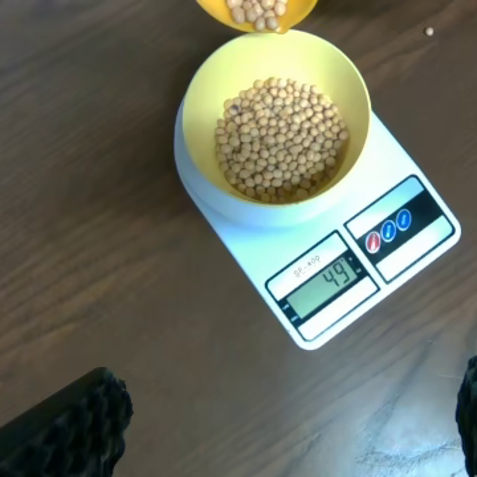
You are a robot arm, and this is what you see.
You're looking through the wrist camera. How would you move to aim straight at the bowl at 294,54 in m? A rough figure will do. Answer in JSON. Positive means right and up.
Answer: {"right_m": 0.00, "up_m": 0.06}
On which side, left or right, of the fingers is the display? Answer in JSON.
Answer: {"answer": "right"}
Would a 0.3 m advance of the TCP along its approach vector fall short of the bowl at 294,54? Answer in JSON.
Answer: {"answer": false}
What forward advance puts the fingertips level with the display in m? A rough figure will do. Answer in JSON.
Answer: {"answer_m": 0.20}
